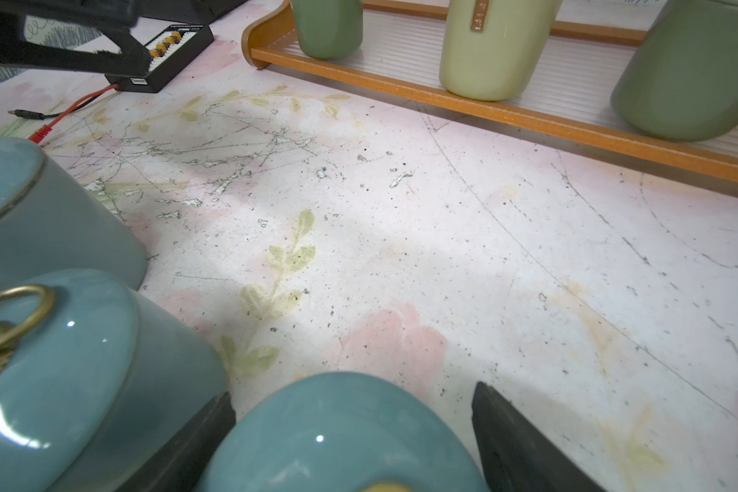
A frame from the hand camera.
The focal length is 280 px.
Prompt: For the light blue tea canister at pixel (72, 399) to have a smaller x coordinate than the sage green canister at pixel (328, 21), which way must the x-axis increase across the image: right or left?
Response: right

Prompt: If the photo were flipped upside down, which of the sage green canister at pixel (328, 21) or the light blue tea canister at pixel (72, 399) would end up nearer the bottom edge?
Response: the sage green canister

Prompt: If the light blue tea canister at pixel (72, 399) and the sage green canister at pixel (328, 21) swapped places, would the light blue tea canister at pixel (72, 399) look smaller to the camera afterward?
Response: yes

Prompt: Which direction, left or right in the image, do you nudge the sage green canister at pixel (328, 21) to move it farther from the light blue tea canister at pixel (72, 399)?
Response: right

